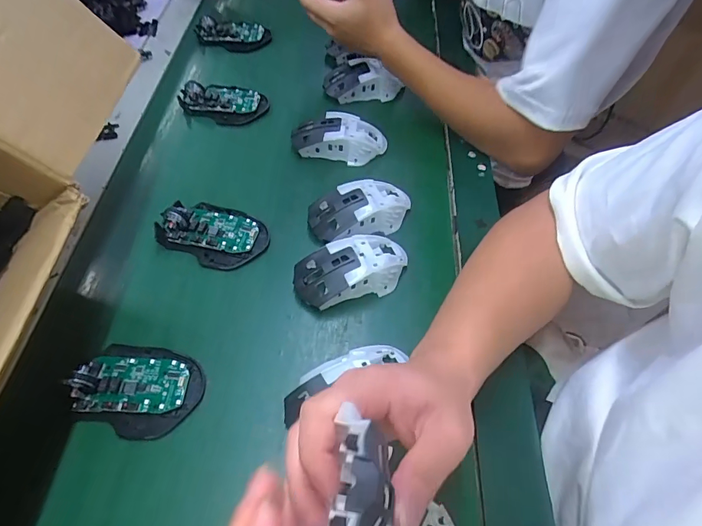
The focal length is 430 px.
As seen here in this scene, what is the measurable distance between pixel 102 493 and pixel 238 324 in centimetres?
16.3

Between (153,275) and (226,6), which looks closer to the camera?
(153,275)

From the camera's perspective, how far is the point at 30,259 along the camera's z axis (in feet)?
1.028

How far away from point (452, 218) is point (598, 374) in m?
0.211

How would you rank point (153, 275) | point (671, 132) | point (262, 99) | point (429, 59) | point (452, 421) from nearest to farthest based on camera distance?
point (452, 421)
point (671, 132)
point (153, 275)
point (429, 59)
point (262, 99)

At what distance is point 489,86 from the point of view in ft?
1.609

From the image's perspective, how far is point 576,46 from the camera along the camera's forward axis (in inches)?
16.25

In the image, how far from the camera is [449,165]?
1.742 feet

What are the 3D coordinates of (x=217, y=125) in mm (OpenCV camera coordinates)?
(-177, -183, 566)

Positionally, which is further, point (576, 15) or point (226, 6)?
point (226, 6)

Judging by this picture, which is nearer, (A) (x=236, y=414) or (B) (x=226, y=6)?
(A) (x=236, y=414)

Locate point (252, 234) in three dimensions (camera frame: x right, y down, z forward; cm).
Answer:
(-10.4, -3.0, 45.1)

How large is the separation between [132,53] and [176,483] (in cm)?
38.8

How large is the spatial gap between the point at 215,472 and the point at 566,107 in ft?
1.554

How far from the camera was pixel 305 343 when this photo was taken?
15.56 inches

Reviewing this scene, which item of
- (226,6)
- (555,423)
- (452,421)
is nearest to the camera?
(452,421)

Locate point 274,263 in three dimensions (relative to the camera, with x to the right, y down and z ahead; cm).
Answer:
(-8.0, 0.0, 44.3)

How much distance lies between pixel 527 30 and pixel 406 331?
384 millimetres

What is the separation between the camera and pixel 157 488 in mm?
328

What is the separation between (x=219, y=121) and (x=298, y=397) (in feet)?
1.280

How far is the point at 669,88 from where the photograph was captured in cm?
110.4

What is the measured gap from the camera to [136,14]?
0.679 metres

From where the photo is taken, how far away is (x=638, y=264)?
315mm
